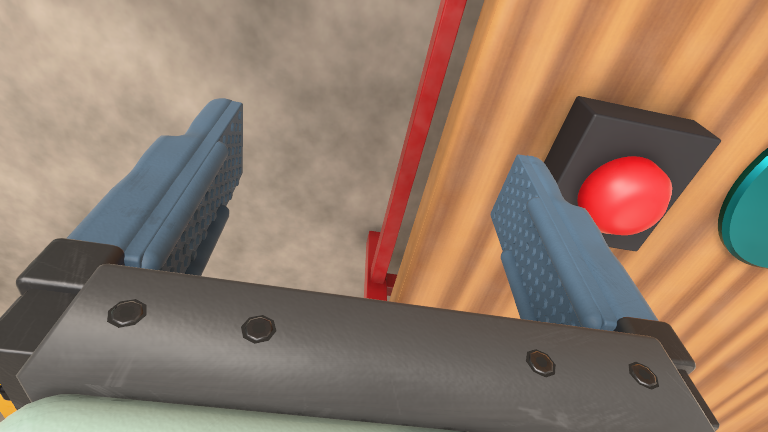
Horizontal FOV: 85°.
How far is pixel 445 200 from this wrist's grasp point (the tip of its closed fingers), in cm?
22.9

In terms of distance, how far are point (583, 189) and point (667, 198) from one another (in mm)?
54

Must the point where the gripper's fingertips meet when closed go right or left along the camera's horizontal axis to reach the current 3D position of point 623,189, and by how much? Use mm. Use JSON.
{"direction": "right", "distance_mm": 170}

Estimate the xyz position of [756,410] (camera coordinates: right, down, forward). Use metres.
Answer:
(0.527, 0.275, 0.595)

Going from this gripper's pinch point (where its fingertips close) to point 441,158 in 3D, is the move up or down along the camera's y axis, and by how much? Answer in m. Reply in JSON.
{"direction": "up", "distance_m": 0.031}

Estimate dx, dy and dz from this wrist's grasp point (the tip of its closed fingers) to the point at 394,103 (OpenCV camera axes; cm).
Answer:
(3.1, -28.9, 100.3)

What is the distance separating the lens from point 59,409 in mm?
47

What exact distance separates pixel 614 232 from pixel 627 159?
5.5cm

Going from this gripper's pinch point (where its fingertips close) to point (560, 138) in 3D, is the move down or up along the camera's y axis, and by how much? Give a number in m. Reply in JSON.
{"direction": "up", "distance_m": 0.041}

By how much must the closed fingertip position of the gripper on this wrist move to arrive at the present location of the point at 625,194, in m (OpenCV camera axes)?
(0.172, 0.004, 0.143)

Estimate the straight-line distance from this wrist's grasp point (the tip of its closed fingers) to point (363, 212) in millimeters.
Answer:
1230

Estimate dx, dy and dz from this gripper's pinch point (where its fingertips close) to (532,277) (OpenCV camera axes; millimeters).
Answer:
(46, 37, -29)

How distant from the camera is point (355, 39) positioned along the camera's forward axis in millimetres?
1053

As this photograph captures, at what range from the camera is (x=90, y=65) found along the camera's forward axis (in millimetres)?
1091

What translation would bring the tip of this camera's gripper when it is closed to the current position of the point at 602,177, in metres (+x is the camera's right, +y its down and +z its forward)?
(0.161, -0.009, 0.153)

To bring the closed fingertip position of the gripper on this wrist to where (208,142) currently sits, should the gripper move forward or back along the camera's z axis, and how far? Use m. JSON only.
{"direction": "back", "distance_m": 0.038}

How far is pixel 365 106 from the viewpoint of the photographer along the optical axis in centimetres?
116.0

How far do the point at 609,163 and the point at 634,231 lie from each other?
2.17 inches

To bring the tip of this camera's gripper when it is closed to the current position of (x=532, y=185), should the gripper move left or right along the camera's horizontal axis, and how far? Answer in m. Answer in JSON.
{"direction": "right", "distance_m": 0.050}

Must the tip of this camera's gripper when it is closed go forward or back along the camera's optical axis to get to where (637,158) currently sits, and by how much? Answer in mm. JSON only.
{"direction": "forward", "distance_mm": 153}
